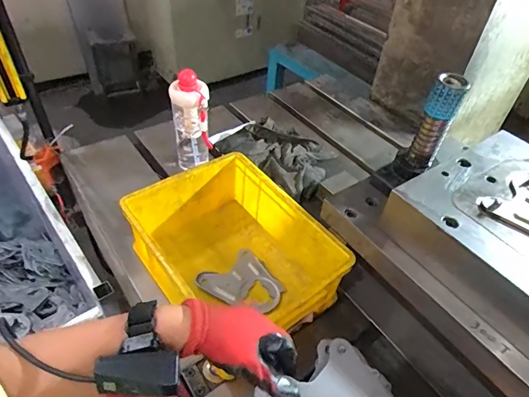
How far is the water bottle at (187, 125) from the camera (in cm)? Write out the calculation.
Edges: (186, 67), (199, 164)
Real span ≈ 22.1 cm
Apparent span = √((199 - 186)² + (164 - 67)²) = 98 px
Focal length ≈ 390 px
Distance from the camera = focal length · real span / apparent span = 390 · 22.1 / 98 = 87.9 cm
